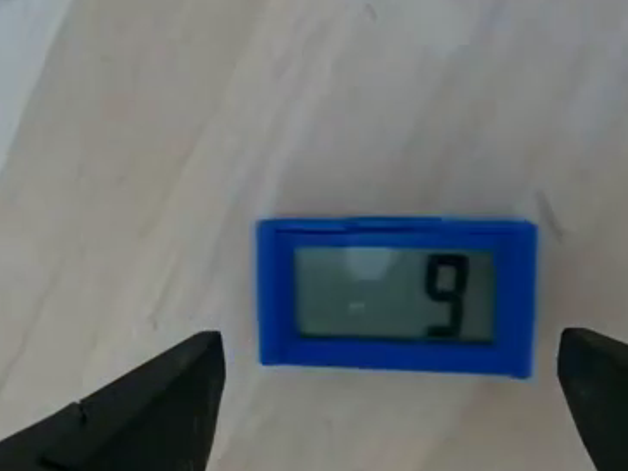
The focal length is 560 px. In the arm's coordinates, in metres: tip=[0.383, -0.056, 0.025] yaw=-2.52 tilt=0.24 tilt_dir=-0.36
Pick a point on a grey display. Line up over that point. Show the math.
Grey display: pixel (397, 295)
Spot straight below the gripper: (393, 307)
Offset right in the image ≈ 0.001 m
Offset up in the image ≈ 0.003 m
Image right, in the arm's axes = (cos(yaw), sin(yaw)) = (cos(-2.52), sin(-2.52)) = (-0.813, -0.582)
Image up, in the arm's axes = (-sin(yaw), cos(yaw)) = (0.582, -0.813)
Move = offset right × image right + offset up × image up = 0.001 × (-0.813, -0.582) + 0.003 × (0.582, -0.813) = (0.001, -0.003) m
New position = tip + move = (0.383, -0.056) + (0.001, -0.003) = (0.384, -0.059) m
Distance to move = √(0.001² + (-0.003)²) = 0.003 m
Lined up before the move (within 0.02 m)? 0.003 < 0.02, so yes
